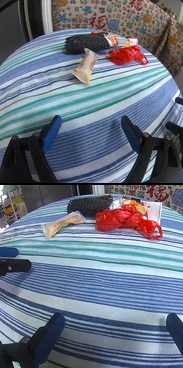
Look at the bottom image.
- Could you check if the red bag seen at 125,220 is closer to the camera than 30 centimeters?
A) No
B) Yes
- B
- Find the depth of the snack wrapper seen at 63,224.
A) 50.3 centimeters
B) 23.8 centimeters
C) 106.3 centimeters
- B
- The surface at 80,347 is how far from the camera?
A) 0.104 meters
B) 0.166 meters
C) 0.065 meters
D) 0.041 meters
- A
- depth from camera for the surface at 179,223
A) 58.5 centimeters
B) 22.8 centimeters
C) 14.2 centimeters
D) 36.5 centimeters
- B
